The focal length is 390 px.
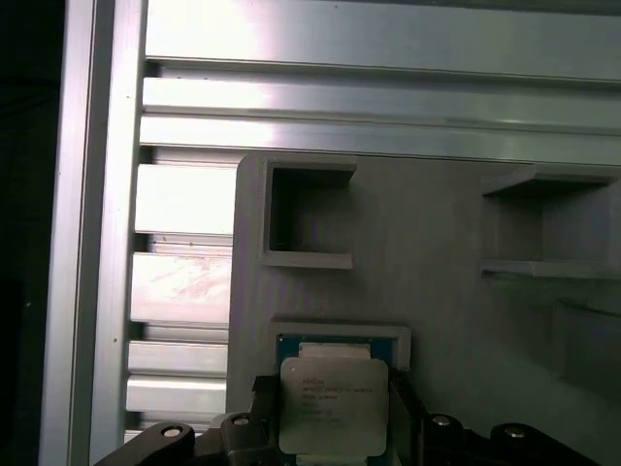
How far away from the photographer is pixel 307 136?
175 millimetres

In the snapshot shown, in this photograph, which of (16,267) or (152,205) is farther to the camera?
(16,267)

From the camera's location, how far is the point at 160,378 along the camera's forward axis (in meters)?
0.173

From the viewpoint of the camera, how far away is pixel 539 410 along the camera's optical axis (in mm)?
166

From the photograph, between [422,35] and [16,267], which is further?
[16,267]

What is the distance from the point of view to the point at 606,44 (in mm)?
177

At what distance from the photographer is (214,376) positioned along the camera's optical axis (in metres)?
0.172

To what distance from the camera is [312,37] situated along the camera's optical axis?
0.175 metres

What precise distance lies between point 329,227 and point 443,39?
10.2cm

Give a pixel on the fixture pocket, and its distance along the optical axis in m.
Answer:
(340,333), 0.154 m

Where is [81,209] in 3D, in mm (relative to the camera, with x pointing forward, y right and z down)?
(173, -102, -13)

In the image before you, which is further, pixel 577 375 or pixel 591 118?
pixel 591 118

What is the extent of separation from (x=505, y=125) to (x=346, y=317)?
11.4cm

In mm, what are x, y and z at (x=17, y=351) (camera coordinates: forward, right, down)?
(988, -754, 298)

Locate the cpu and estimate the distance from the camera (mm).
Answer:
(332, 406), 147 mm

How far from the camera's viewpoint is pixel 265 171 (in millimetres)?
129

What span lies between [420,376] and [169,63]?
18.0 centimetres

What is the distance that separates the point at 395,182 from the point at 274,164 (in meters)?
0.062

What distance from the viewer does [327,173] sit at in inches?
5.40
